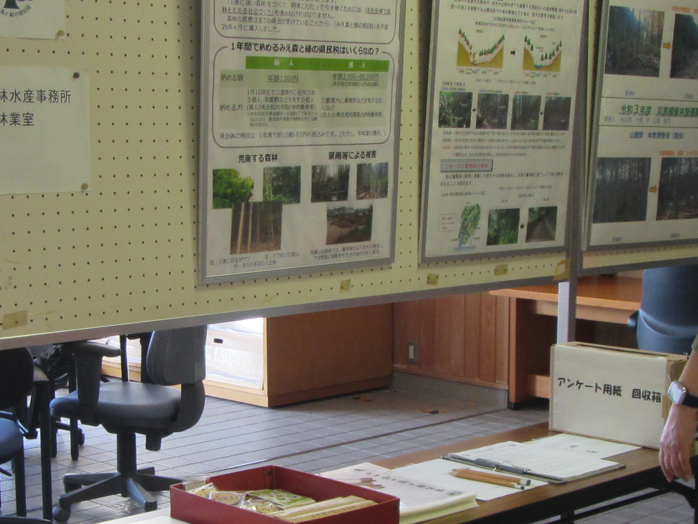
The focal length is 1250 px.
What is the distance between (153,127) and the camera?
7.01ft

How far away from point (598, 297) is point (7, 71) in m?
4.26

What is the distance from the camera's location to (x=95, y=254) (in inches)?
81.6

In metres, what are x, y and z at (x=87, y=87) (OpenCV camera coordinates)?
(-0.43, -0.28, 2.03)

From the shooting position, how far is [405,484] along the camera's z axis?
8.04ft

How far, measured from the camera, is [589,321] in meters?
6.38

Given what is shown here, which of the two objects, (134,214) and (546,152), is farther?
(546,152)

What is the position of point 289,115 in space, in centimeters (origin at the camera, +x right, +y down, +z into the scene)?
(-11, -27, 232)

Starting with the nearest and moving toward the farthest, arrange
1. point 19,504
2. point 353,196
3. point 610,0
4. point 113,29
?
point 113,29
point 353,196
point 610,0
point 19,504

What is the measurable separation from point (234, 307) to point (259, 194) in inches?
8.4

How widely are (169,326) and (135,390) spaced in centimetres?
252

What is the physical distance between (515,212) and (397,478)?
69 centimetres

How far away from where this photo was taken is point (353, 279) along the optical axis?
2.51 m

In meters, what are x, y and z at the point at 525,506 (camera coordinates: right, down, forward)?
(0.34, 0.47, 2.38)

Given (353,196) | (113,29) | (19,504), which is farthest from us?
(19,504)

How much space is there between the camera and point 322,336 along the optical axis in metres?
6.74

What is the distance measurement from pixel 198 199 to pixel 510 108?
34.3 inches

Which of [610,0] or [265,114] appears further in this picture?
[610,0]

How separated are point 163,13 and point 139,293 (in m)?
0.48

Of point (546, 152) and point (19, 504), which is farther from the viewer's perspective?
point (19, 504)

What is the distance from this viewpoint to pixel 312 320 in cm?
672

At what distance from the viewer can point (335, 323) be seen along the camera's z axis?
268 inches

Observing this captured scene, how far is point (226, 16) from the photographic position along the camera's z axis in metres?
2.19
